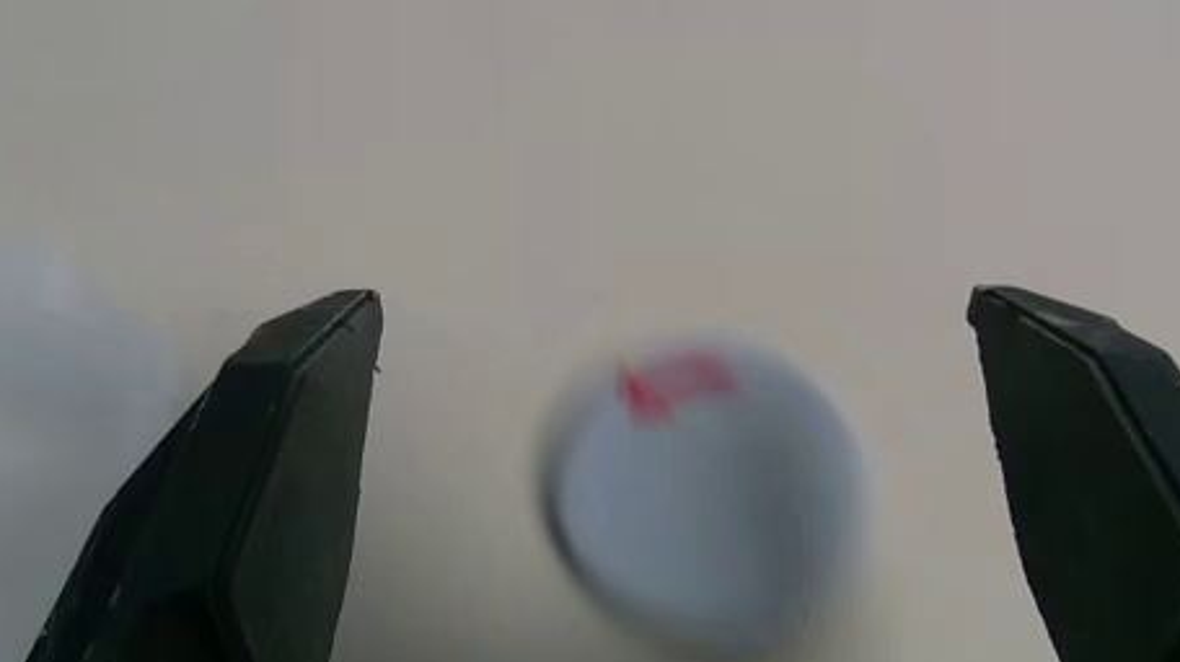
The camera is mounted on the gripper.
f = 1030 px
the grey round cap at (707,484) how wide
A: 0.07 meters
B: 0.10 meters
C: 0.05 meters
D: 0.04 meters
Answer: C: 0.05 meters
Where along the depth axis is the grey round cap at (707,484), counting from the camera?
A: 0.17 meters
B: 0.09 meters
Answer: A: 0.17 meters
